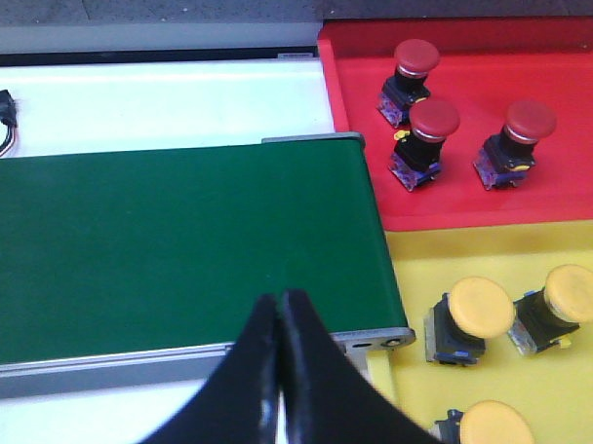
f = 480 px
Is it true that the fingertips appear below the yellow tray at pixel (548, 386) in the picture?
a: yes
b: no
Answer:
b
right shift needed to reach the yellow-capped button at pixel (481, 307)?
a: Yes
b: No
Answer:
a
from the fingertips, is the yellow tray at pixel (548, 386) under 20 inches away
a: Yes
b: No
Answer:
a
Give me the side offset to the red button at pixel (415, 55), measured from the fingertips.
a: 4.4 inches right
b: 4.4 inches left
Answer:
a
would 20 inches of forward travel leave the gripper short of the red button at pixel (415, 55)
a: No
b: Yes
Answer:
a
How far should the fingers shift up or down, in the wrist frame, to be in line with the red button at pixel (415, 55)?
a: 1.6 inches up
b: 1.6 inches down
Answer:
a
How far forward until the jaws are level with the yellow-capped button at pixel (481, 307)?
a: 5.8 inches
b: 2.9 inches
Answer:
a
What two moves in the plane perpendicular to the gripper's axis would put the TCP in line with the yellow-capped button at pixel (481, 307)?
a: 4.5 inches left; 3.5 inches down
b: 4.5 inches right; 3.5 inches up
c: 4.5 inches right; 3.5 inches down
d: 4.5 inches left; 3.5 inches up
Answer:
c
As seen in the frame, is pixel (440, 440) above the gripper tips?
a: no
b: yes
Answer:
a
